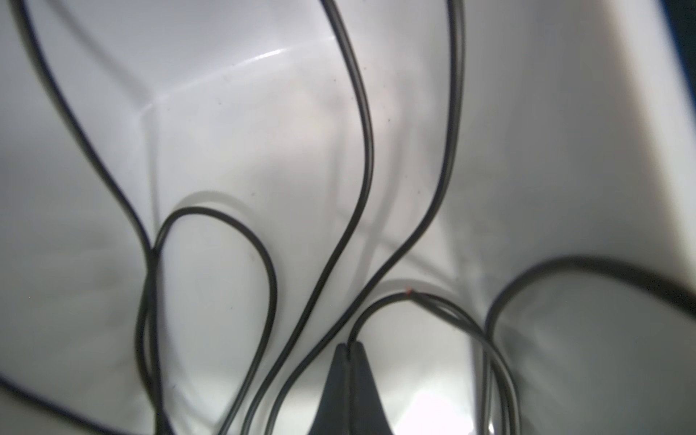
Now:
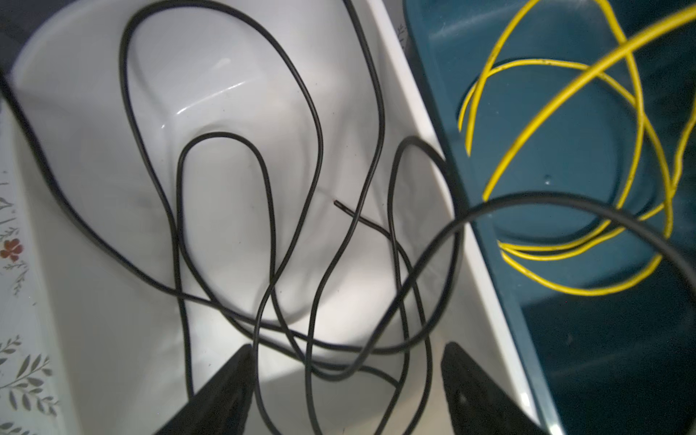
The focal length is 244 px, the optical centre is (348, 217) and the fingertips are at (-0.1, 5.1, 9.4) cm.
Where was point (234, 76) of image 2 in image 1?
[247, 47]
